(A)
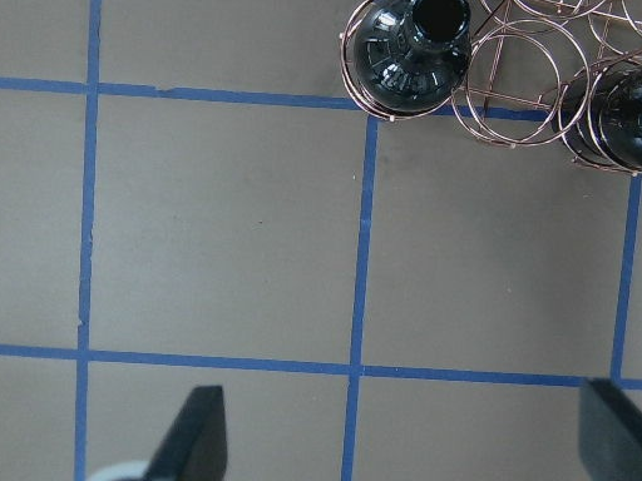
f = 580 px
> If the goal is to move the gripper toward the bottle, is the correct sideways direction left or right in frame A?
right
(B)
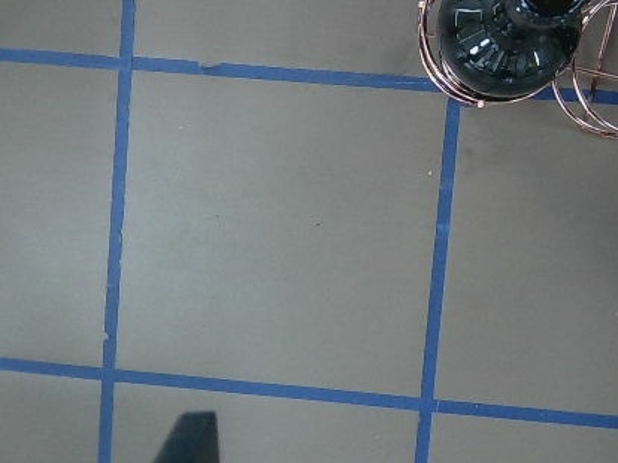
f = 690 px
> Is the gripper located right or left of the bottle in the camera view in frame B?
left
